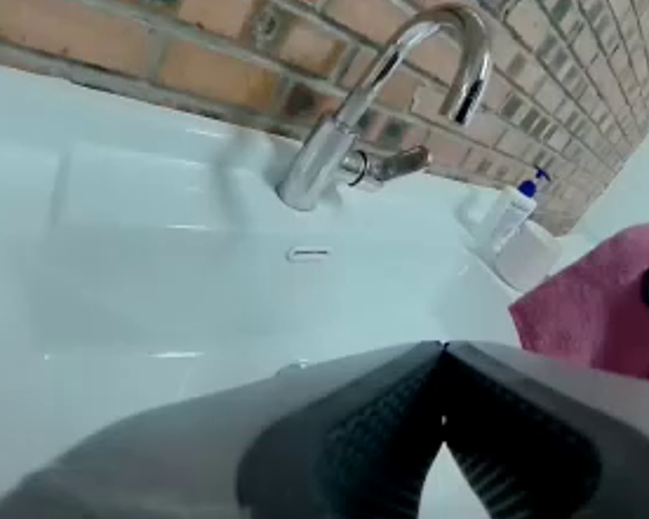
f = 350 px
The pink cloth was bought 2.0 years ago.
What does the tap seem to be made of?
Shiny, chrome-like metal
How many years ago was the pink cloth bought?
2.0 years
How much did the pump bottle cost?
Can't tell from the photo
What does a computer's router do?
Passes data between networks
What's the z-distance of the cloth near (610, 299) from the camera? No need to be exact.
17 cm
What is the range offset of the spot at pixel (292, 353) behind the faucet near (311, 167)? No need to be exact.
6 cm
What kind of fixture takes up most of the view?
A white sink
